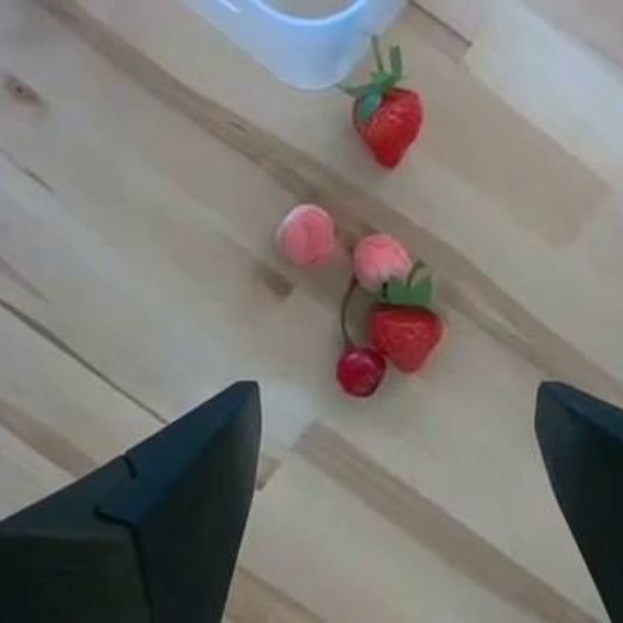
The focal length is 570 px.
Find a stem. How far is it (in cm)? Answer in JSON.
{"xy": [353, 284], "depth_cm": 26.6}
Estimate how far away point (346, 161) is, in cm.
26.6
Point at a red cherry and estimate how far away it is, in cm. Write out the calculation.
Pixel: (360, 366)
Endpoints: (355, 396), (365, 348)
Size in pixels = √((365 − 355)² + (396 − 348)²) = 49 px
True size ≈ 2.1 cm
Distance from the camera = focal length × true size ÷ size in pixels = 570 × 2.1 ÷ 49 = 24.4 cm
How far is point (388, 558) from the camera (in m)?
0.264
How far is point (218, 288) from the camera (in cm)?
26.1
